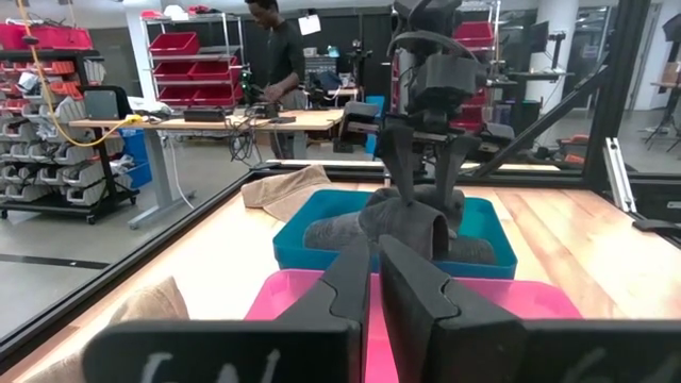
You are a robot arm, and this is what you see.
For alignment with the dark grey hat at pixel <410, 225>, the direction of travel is right.
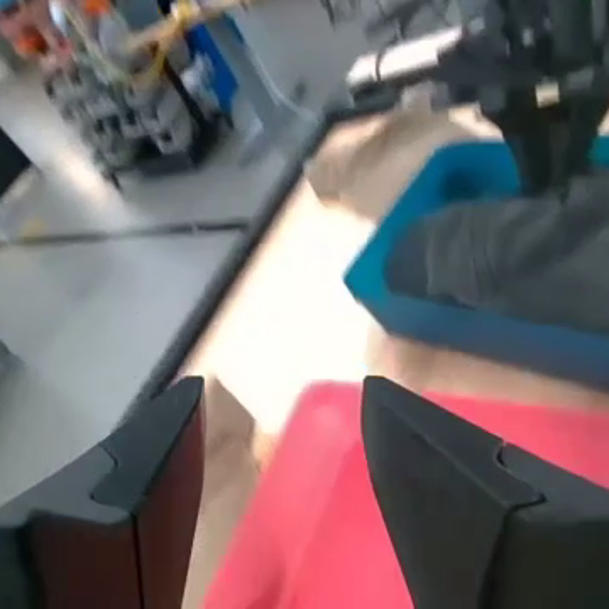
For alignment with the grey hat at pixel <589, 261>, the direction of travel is right.
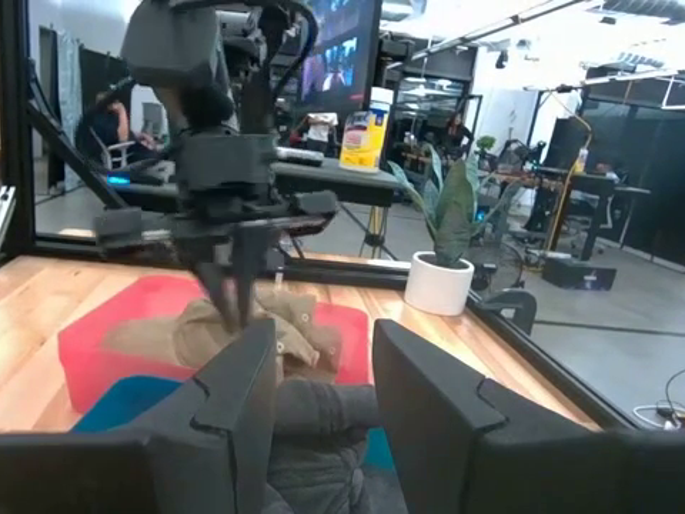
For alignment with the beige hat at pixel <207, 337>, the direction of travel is left.
